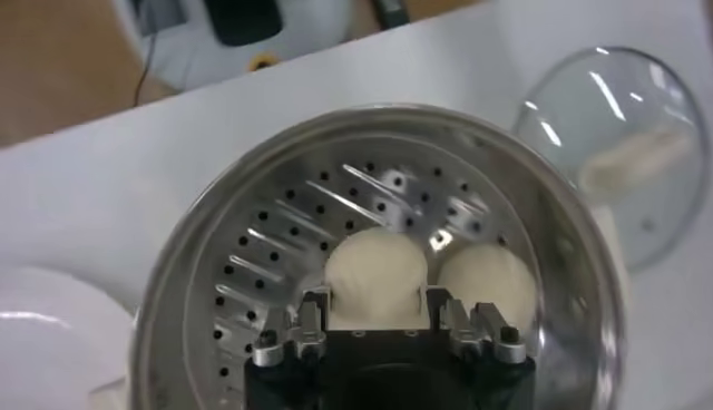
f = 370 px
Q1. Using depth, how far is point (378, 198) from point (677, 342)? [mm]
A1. 515 millimeters

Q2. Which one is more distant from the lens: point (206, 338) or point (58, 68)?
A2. point (58, 68)

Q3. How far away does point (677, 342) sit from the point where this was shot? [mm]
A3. 499 millimeters

